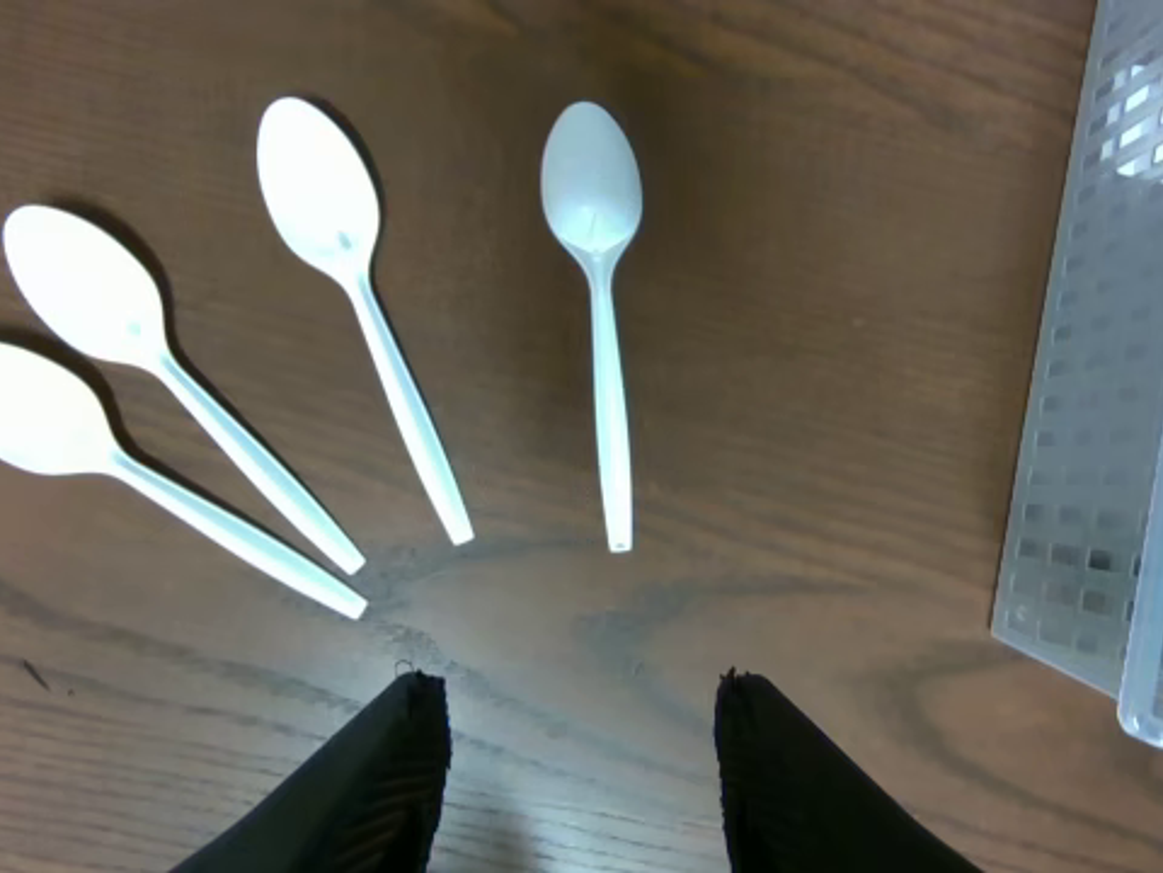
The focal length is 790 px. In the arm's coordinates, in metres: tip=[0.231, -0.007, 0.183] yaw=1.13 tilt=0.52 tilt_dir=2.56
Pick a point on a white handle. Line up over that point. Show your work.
White handle: pixel (236, 440)
Spot straight below the gripper: (527, 559)
Error right in the picture ≈ -0.106 m
Error up in the picture ≈ 0.041 m
Picture right, in the arm's axes = (cos(yaw), sin(yaw)) = (cos(1.13), sin(1.13)) = (0.427, 0.904)
Picture up, in the arm's axes = (-sin(yaw), cos(yaw)) = (-0.904, 0.427)
Move = error right × picture right + error up × picture up = -0.106 × (0.427, 0.904) + 0.041 × (-0.904, 0.427) = (-0.082, -0.078) m
Goal = tip + move = (0.231, -0.007) + (-0.082, -0.078) = (0.149, -0.085) m
Length of the move = √((-0.082)² + (-0.078)²) = 0.113 m
Lined up already (within 0.02 m)? 0.113 ≥ 0.02, so no
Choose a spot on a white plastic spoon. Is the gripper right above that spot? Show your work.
White plastic spoon: pixel (86, 282)
Spot straight below the gripper: (527, 559)
Error right in the picture ≈ -0.158 m
Error up in the picture ≈ 0.096 m
Picture right, in the arm's axes = (cos(yaw), sin(yaw)) = (cos(1.13), sin(1.13)) = (0.427, 0.904)
Picture up, in the arm's axes = (-sin(yaw), cos(yaw)) = (-0.904, 0.427)
Move = error right × picture right + error up × picture up = -0.158 × (0.427, 0.904) + 0.096 × (-0.904, 0.427) = (-0.154, -0.102) m
Goal = tip + move = (0.231, -0.007) + (-0.154, -0.102) = (0.077, -0.109) m
Length of the move = √((-0.154)² + (-0.102)²) = 0.185 m
Lined up (within 0.02 m)? 0.185 ≥ 0.02, so no
